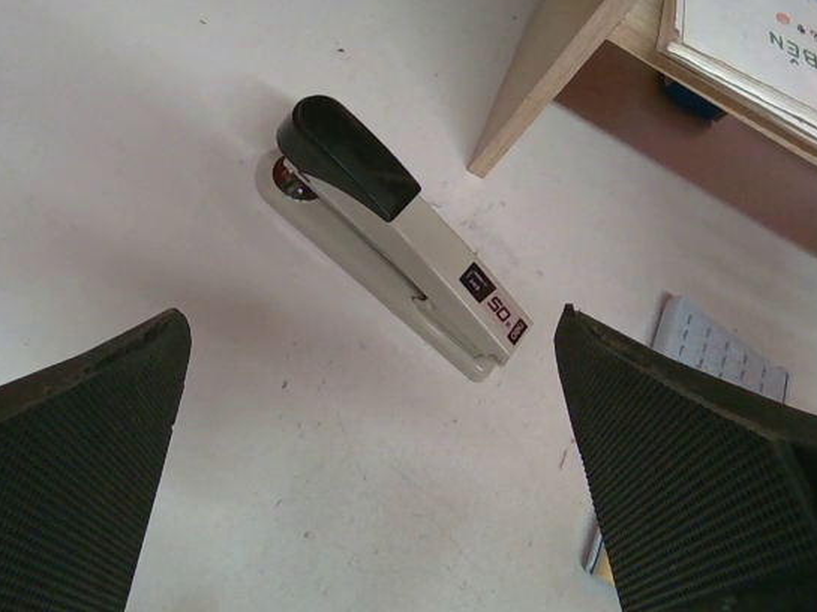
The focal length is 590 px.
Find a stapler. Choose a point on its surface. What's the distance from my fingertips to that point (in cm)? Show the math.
Where the fingertips would meet: pixel (371, 322), depth ≈ 14.9 cm
Stapler: pixel (336, 183), depth ≈ 25.1 cm
Forward = object depth − fingertip depth = 25.1 − 14.9 = 10.2 cm
Right of the fingertips ≈ -1.6 cm
Down from the fingertips ≈ -4.7 cm
Distance = √(forward² + right² + down²) = √(10.2² + (-1.6)² + (-4.7)²) = 11.3 cm
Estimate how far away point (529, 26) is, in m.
0.40
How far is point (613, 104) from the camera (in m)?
0.41
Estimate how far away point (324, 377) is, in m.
0.26
